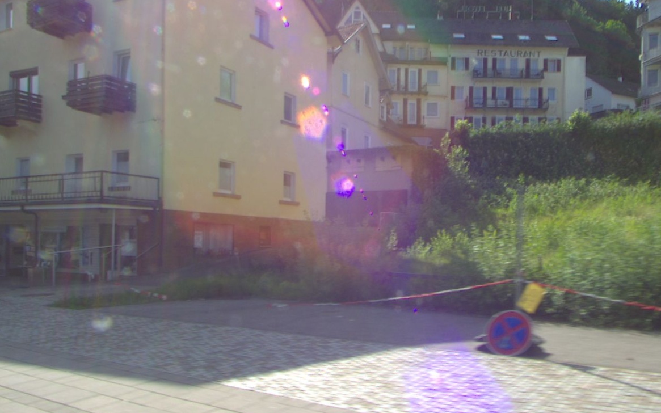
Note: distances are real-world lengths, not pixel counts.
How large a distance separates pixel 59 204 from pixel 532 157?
28.8 meters

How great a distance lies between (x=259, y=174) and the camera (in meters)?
25.8

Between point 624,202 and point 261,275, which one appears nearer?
point 261,275

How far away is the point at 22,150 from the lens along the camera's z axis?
25.9 m

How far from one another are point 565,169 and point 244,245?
74.7 feet

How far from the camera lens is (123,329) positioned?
9.31 metres

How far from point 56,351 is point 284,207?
19765 mm

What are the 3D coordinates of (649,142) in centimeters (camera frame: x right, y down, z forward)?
(2059, -404, 3448)

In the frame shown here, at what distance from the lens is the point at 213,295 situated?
592 inches

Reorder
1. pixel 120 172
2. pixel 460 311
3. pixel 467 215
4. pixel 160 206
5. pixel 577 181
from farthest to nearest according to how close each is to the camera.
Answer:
pixel 577 181
pixel 467 215
pixel 160 206
pixel 120 172
pixel 460 311

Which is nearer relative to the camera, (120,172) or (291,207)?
(120,172)

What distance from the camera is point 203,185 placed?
22.8 m

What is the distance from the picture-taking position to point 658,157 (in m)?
33.9

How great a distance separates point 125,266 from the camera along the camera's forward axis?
2205cm

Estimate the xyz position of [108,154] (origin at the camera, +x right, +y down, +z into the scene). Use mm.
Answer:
(-8646, -1914, 22929)

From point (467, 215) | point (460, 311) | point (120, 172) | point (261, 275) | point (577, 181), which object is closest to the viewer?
point (460, 311)

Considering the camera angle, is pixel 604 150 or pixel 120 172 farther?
pixel 604 150

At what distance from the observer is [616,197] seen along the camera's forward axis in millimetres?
29221

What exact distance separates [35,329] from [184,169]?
42.7ft

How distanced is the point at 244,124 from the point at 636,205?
18612 millimetres

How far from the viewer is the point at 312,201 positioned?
29462 millimetres

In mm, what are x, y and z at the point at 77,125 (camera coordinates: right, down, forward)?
(-10230, -3149, 24010)

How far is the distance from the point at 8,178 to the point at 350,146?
20.3m
